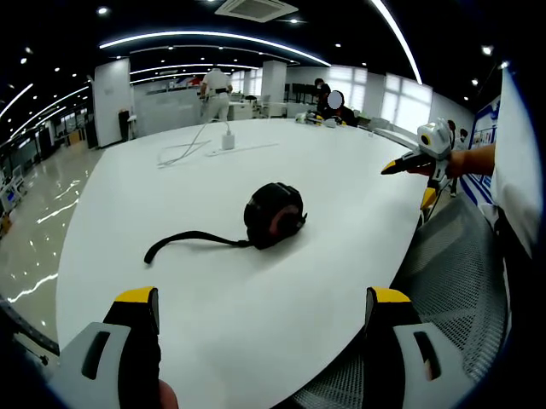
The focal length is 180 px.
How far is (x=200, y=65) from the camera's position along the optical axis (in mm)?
4473

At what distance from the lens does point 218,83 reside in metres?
2.22

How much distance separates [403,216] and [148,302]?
49.3cm

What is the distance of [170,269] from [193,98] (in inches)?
44.66

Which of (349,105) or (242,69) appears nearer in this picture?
(349,105)

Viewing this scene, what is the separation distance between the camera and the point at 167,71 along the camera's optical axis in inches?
171.30

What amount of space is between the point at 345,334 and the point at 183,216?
31.0 cm

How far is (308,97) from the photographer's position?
17.244ft

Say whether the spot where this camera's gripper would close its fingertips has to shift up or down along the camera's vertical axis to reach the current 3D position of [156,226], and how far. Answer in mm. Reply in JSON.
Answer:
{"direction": "up", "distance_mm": 25}

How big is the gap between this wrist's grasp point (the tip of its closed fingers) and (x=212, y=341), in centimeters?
10.7

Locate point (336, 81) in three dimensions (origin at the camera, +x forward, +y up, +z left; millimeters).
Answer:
(4504, 4081, -2219)

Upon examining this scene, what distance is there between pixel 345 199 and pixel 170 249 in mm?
373

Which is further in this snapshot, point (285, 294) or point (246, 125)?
point (246, 125)

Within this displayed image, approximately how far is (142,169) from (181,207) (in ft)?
0.93

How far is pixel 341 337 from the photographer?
0.502ft

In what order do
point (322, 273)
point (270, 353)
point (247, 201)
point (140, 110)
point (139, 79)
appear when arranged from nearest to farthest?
point (270, 353) < point (322, 273) < point (247, 201) < point (140, 110) < point (139, 79)

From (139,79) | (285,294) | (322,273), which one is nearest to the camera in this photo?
(285,294)

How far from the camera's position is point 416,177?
24.83 inches

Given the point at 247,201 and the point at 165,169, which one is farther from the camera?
the point at 165,169

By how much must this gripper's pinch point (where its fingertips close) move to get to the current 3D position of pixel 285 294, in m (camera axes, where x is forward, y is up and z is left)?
(0.087, -0.049, -0.018)

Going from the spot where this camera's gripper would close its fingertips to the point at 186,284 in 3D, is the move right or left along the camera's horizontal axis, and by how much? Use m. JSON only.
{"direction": "left", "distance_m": 0.107}

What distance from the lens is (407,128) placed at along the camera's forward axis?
347.0 cm

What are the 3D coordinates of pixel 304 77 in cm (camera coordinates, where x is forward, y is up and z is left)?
(523.3, 473.4, -134.1)

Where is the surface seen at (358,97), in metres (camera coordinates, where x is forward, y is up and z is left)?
(4.215, 3.311, -2.738)

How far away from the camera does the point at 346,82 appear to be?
4278 millimetres

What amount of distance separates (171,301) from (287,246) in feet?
0.60

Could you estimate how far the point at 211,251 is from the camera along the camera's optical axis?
0.25 m
